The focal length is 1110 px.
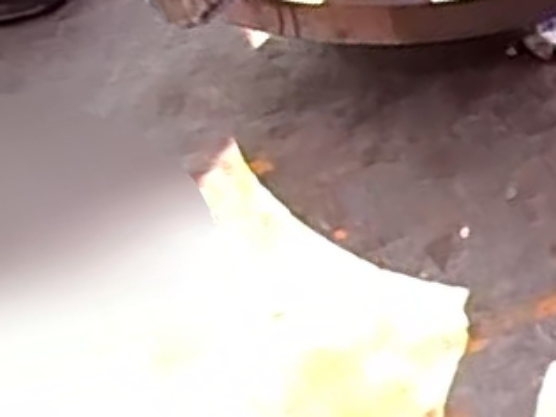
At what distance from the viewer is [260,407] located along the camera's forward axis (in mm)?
534

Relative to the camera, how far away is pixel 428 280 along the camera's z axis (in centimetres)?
57.6

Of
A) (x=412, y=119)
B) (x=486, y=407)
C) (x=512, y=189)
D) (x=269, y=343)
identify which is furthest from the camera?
(x=412, y=119)

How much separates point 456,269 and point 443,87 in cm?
17.2

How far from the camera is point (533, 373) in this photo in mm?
520

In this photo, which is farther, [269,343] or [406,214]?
[406,214]

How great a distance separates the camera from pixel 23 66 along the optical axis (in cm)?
80.2

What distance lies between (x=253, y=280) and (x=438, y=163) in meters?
0.143

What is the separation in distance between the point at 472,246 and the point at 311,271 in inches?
3.42

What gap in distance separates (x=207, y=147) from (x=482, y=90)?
17.8 cm

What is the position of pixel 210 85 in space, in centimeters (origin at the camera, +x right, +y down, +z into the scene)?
(-4.5, -8.3, 75.3)

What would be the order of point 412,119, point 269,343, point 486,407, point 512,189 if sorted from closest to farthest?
point 486,407, point 269,343, point 512,189, point 412,119

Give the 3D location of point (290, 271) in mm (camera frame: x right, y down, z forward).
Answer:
(7, 33, 595)

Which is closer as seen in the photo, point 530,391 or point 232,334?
point 530,391

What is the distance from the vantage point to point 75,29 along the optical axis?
0.842 m

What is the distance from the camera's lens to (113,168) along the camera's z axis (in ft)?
2.284

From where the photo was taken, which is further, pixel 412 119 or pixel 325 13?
pixel 412 119

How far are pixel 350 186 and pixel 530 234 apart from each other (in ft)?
0.368

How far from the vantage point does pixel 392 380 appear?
533 mm

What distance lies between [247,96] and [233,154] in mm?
78

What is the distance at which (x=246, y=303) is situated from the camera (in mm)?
582

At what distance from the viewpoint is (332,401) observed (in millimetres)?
529

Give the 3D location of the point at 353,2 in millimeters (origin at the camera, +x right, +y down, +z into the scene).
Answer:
(39, -105, 567)
